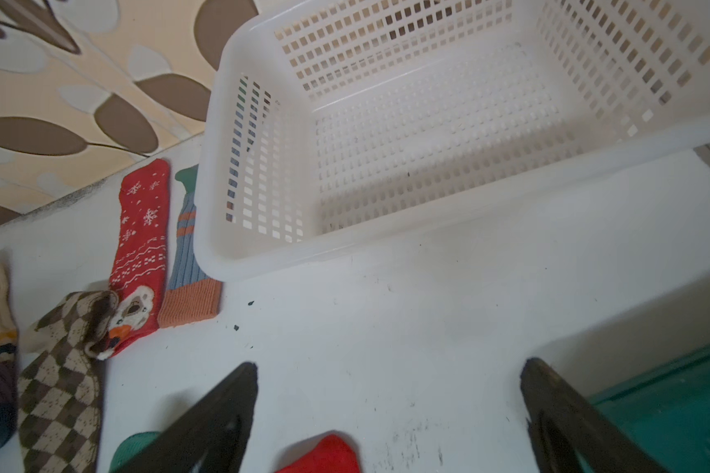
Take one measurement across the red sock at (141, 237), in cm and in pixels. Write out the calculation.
True span ≈ 25.2 cm
Opposite edges: (122, 349), (156, 159)
Span in pixels = √((156 - 122)² + (349 - 159)²) = 193 px
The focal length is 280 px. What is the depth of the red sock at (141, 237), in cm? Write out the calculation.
Depth = focal length × true span / span in pixels = 280 × 25.2 / 193 = 36.6 cm
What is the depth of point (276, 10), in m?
0.28
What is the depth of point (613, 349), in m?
0.19
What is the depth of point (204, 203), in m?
0.21
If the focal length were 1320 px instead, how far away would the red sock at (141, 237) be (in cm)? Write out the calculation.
Depth = focal length × true span / span in pixels = 1320 × 25.2 / 193 = 172.4 cm
